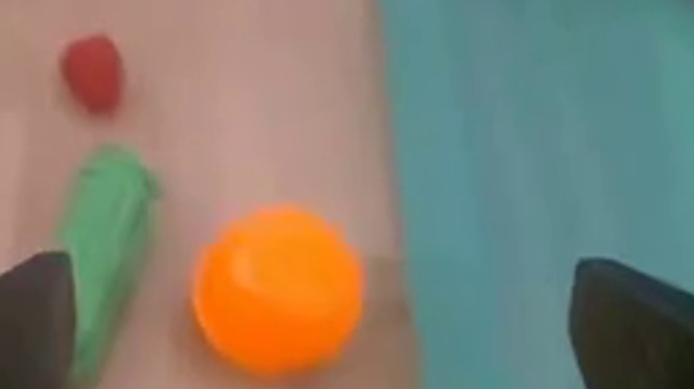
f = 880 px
distance from pixel (576, 120) to pixel (614, 79)?
A: 12.2cm
B: 3.5cm
C: 6.5cm

B: 3.5cm

What is the range offset of pixel (398, 76) behind pixel (17, 303)?
A: 27.6cm
B: 59.6cm

A: 27.6cm

Range to pixel (152, 87)?
A: 15.7cm
B: 7.3cm
C: 33.6cm

C: 33.6cm

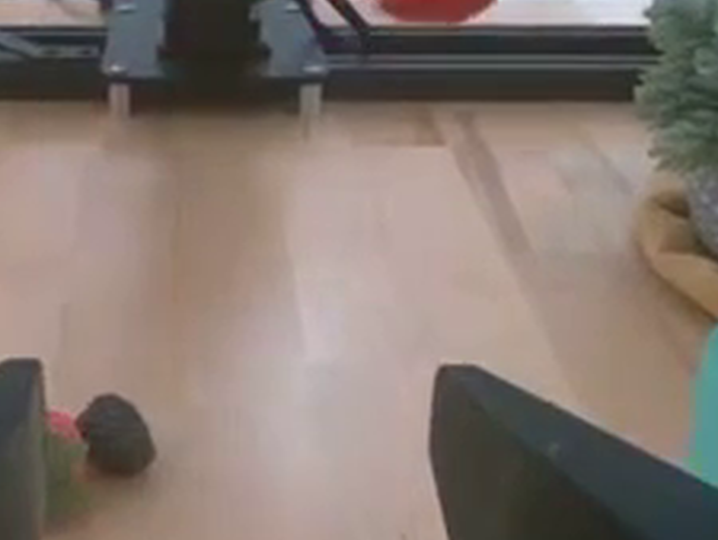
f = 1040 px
distance from pixel (467, 250) to pixel (435, 519)?
A: 7.8cm
B: 3.6cm
C: 16.8cm

C: 16.8cm

What is the range offset of pixel (247, 257) behind pixel (435, 519)?
A: 11.9cm
B: 7.6cm
C: 18.5cm

A: 11.9cm

Range to pixel (700, 199)?
A: 19.9cm
B: 13.3cm
C: 30.0cm
D: 45.2cm

D: 45.2cm

